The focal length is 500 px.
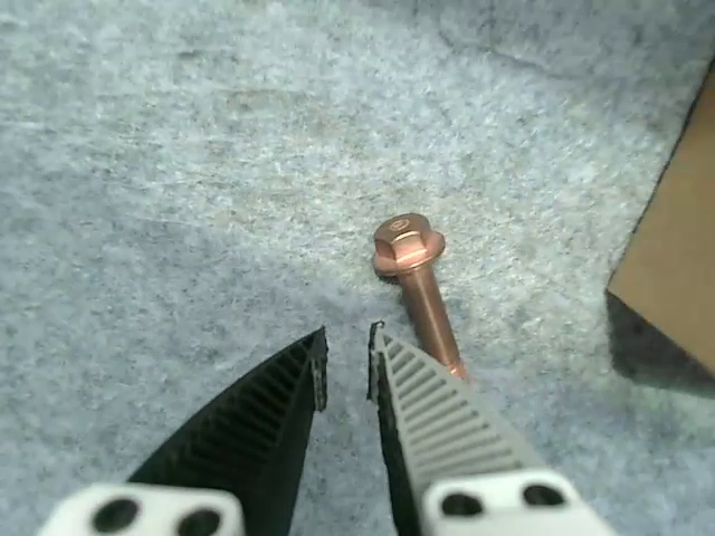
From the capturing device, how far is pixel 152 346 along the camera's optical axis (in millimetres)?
154

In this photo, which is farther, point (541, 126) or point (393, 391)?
point (541, 126)

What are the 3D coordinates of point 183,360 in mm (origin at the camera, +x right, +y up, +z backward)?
(-54, -29, -156)

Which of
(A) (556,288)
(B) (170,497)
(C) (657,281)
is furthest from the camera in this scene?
(A) (556,288)

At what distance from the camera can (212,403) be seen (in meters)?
0.10

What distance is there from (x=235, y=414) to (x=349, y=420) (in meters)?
0.07

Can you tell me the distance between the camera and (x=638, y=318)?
6.10 inches

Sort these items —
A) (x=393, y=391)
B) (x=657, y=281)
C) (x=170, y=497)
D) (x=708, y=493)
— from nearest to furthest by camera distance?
(x=170, y=497) < (x=393, y=391) < (x=657, y=281) < (x=708, y=493)

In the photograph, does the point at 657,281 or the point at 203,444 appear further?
the point at 657,281

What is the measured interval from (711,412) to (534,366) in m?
0.07

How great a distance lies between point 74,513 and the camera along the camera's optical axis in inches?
2.73

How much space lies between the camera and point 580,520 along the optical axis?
0.07m

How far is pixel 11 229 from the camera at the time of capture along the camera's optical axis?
141 mm

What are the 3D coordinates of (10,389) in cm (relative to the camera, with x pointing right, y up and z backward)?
(-10.9, -3.8, -15.8)

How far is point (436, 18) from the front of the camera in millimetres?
125

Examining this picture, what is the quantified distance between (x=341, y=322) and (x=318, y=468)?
0.182ft

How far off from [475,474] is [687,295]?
0.243 ft

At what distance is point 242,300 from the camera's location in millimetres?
150

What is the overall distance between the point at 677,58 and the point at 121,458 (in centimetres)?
20.3

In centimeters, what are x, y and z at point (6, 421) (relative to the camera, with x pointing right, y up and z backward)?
(-11.4, -5.0, -16.2)

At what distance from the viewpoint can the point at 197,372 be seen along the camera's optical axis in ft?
0.52

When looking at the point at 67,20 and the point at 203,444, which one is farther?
the point at 67,20

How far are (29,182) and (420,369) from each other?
116 millimetres
